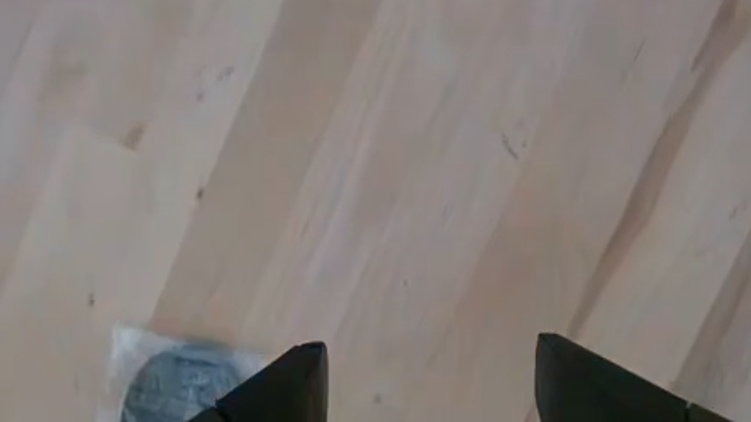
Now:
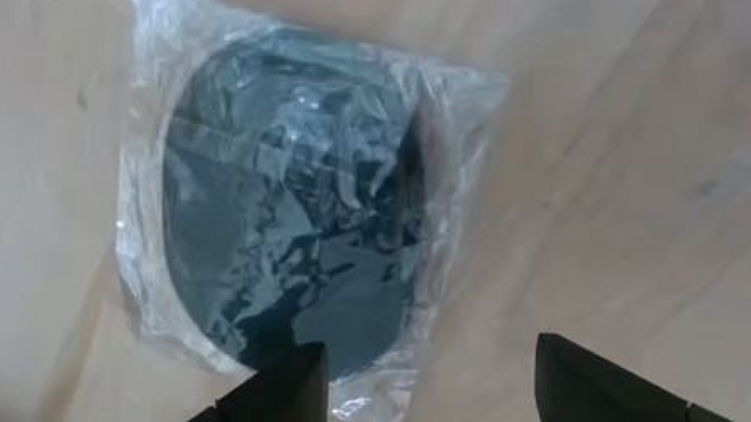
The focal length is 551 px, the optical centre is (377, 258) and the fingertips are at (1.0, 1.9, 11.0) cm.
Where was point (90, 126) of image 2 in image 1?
[81, 399]
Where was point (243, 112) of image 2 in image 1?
[164, 385]
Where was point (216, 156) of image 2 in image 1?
[149, 408]
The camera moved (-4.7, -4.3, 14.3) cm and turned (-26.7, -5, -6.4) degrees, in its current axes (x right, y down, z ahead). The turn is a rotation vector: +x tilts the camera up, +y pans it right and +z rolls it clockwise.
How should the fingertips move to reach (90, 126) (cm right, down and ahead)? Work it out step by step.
Match in image 1: (81, 399)
Lens distortion: small
Corrected for the turn = (81, 399) rotated by (26.7, 5, 6.4) degrees = (141, 107)
Shift in x = 141 - 90 = 51 px
Pixels from centre = 141 - 377 = -236 px
Depth = (focal length × move right - pixels from centre × move ahead) / shift = (551 × (-4.7) - (-236) × 14.3) / 51 = (-2589.7 - (-3374.8)) / 51 = 785.1 / 51 = 15.4 cm
Right of the camera = (x - centre x) × depth / focal length = (90 - 377) × 15.4 / 551 = -8.0 cm
Down from the camera = (y - centre y) × depth / focal length = (126 - 258) × 15.4 / 551 = -3.7 cm
Offset = (right, down, depth) - fingertips = (-8.0, -3.7, 15.4) - (1.0, 1.9, 11.0) = (-9.0, -5.6, 4.4) cm
Between the fingers? no
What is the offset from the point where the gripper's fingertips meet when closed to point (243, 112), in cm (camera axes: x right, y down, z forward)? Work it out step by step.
Match in image 1: (164, 385)
Lens distortion: small
Corrected for the turn = (164, 385) rotated by (26.7, 5, 6.4) degrees = (218, 102)
Shift in x = 218 - 243 = -25 px
Pixels from centre = 218 - 377 = -159 px
Depth = (focal length × move right - pixels from centre × move ahead) / shift = (551 × (-4.7) - (-159) × 14.3) / (-25) = (-2589.7 - (-2273.7)) / (-25) = -316 / (-25) = 12.6 cm
Right of the camera = (x - centre x) × depth / focal length = (243 - 377) × 12.6 / 551 = -3.1 cm
Down from the camera = (y - centre y) × depth / focal length = (112 - 258) × 12.6 / 551 = -3.3 cm
Offset = (right, down, depth) - fingertips = (-3.1, -3.3, 12.6) - (1.0, 1.9, 11.0) = (-4.1, -5.2, 1.6) cm
Between the fingers? no
